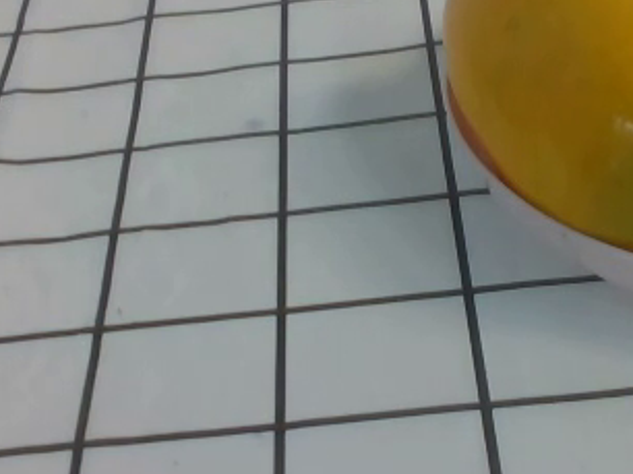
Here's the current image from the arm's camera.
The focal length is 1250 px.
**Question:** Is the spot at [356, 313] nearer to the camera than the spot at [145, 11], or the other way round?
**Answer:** spot at [356, 313]

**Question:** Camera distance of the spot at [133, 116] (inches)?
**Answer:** 15.8

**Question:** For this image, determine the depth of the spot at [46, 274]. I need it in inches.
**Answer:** 13.6

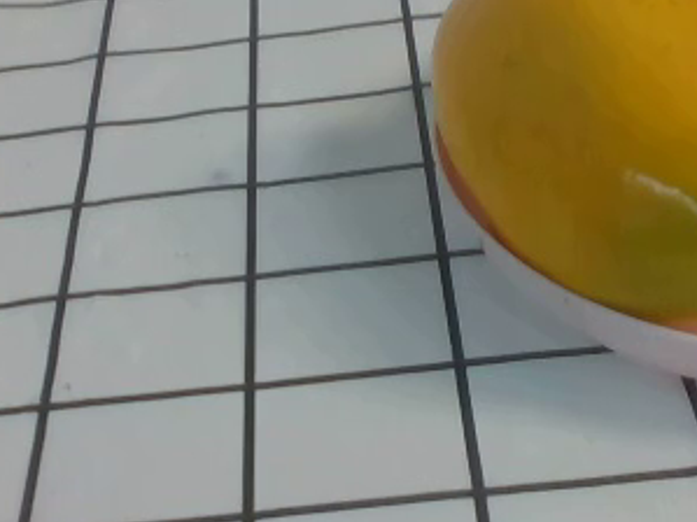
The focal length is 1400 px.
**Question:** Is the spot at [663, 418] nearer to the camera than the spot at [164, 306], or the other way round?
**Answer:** spot at [663, 418]

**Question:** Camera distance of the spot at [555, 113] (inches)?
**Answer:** 11.7

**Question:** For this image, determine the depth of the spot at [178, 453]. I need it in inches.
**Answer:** 12.1

